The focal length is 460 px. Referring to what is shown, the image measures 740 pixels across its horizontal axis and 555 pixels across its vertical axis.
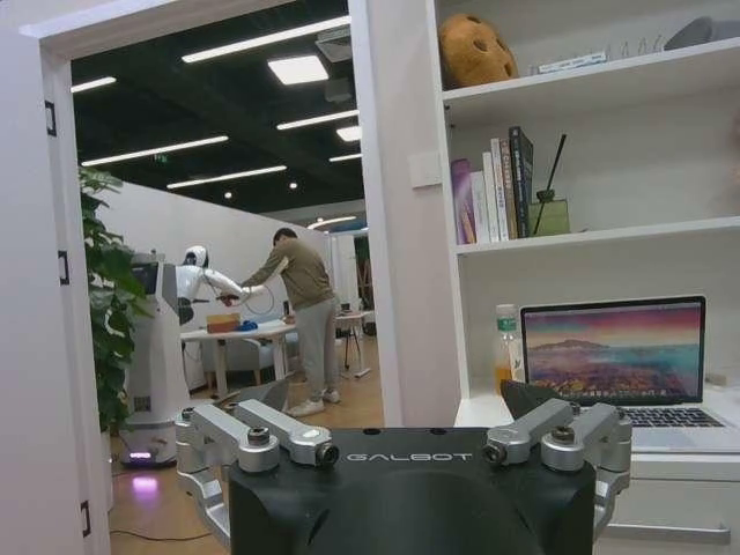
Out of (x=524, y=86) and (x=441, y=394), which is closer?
(x=524, y=86)

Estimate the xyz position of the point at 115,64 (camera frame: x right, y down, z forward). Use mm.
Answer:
(-2695, -2303, 4749)

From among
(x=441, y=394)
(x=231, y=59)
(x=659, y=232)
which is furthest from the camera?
(x=231, y=59)

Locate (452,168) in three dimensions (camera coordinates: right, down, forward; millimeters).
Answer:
(192, -269, 1066)

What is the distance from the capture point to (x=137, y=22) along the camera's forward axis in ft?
4.993

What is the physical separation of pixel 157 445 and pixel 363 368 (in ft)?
9.689

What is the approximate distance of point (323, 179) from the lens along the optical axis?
743.3 cm

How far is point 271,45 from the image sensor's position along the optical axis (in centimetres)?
526.3

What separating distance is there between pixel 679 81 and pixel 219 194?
765.0 cm

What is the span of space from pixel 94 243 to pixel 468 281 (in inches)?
80.86

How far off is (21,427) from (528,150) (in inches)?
70.73

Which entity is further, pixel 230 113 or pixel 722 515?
pixel 230 113

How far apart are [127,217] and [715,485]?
495.4 cm

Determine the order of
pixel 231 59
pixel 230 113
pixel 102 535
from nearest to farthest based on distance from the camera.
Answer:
pixel 102 535, pixel 231 59, pixel 230 113

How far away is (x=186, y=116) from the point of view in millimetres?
7025

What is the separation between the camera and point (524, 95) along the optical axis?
1.014 metres

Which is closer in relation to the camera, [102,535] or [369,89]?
[369,89]

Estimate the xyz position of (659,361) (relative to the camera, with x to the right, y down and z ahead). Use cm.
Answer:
(50.9, 13.9, 79.4)

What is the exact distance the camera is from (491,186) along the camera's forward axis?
103.8cm

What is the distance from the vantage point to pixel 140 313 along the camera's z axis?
242.9cm

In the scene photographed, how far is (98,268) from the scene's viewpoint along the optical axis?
2203 mm

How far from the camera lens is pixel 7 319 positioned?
1.499 meters

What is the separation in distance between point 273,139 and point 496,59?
6.752 meters
